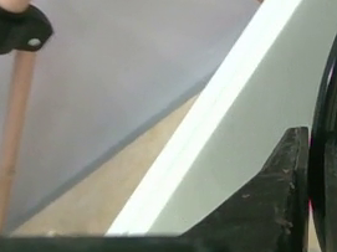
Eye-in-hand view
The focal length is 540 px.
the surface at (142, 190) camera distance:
18.6 cm.
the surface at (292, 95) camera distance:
17.9 cm.
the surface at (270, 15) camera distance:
17.6 cm.
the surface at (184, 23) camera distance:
43.6 cm.
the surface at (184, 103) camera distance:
47.8 cm.
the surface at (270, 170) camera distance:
11.1 cm.
